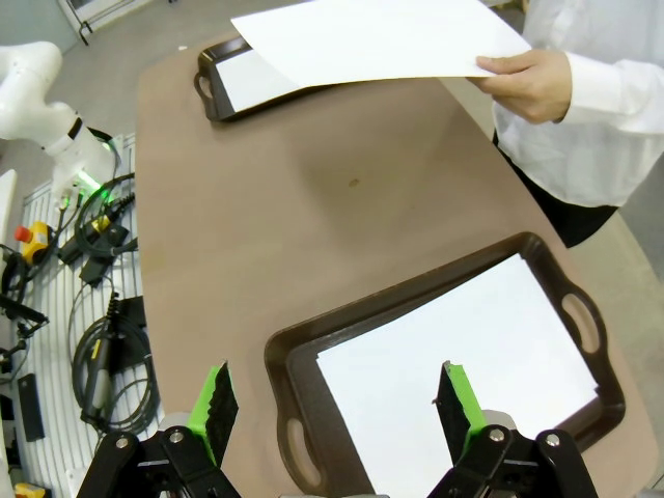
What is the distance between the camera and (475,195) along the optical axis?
0.517 m

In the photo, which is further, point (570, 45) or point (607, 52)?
point (570, 45)

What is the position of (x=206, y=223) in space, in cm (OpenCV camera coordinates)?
(-19.6, -5.5, 55.5)

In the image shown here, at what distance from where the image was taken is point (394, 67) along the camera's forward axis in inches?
11.82

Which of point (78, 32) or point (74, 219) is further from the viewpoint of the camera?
point (78, 32)

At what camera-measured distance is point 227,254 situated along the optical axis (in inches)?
20.71

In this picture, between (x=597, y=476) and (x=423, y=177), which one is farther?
(x=423, y=177)

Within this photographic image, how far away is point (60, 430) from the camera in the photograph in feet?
1.871

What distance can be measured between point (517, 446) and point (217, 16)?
11.044 ft

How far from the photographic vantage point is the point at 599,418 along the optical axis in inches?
13.93

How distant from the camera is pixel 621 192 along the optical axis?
19.57 inches

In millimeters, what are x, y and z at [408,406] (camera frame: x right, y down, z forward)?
(85, 169, 403)

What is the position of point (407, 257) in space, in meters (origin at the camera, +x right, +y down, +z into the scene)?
(0.097, -0.002, 0.489)

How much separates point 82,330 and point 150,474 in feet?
2.473

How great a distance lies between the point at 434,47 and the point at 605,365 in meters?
0.422

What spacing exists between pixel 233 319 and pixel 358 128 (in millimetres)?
364

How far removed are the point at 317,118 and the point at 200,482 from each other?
0.620m

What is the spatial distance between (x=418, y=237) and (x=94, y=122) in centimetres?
260.6

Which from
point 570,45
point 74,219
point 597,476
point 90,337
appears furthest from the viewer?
point 74,219

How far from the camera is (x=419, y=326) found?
441mm

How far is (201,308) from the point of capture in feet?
1.624

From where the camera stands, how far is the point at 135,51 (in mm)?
2509

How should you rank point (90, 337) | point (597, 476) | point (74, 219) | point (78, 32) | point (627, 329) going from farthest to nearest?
point (78, 32) → point (627, 329) → point (74, 219) → point (90, 337) → point (597, 476)
